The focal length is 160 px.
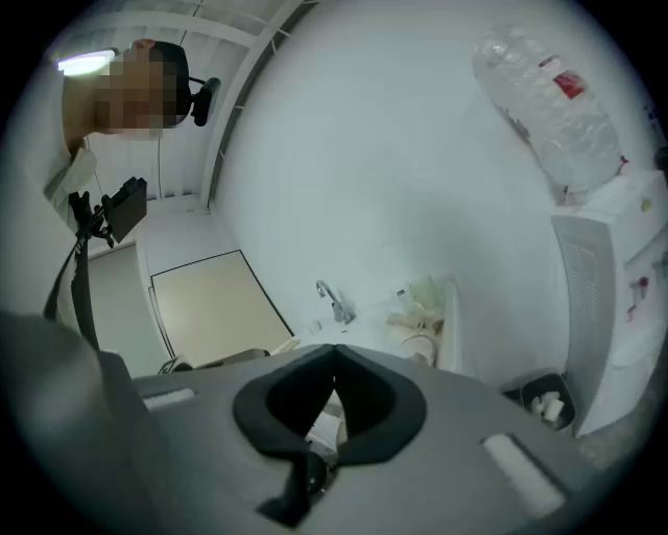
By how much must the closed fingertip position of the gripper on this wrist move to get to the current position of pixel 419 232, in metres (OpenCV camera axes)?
(0.309, -0.174, 0.420)

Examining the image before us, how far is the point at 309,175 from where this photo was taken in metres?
0.731

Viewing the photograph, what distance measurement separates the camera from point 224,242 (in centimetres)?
163.5

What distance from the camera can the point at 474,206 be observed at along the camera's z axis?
0.387 metres

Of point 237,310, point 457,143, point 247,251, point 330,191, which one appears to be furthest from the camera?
point 247,251

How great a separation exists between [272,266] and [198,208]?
1592 millimetres

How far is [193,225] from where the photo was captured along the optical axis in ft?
4.975

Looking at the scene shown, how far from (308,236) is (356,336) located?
1.868 feet

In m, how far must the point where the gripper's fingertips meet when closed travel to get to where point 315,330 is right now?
0.916

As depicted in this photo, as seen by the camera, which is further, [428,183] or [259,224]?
[259,224]

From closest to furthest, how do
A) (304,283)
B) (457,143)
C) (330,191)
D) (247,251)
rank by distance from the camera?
(457,143) → (330,191) → (304,283) → (247,251)

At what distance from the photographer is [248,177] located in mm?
1055

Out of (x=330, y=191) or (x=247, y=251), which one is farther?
(x=247, y=251)

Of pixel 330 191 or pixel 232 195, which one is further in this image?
pixel 232 195

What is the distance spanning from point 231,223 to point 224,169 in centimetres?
58.1

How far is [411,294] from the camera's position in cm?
52.1

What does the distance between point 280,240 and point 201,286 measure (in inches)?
32.99

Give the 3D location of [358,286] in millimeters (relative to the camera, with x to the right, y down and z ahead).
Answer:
(110, 102, 758)

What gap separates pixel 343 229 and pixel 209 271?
1.291 metres

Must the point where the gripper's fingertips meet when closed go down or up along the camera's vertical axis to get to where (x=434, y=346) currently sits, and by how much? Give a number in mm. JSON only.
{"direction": "down", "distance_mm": 128}

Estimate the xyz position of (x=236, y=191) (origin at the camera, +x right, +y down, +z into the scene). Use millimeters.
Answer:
(-916, -684, 1233)

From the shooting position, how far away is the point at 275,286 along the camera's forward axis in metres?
1.240

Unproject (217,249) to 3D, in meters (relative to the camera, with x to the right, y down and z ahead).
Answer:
(-1.371, -0.194, 1.573)

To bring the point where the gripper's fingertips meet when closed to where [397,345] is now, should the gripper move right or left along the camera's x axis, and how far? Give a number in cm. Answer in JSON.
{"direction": "right", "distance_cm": 18.6}

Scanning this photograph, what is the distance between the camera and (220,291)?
1.172 m

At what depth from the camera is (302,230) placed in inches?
34.29

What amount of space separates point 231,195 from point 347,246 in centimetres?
137.5
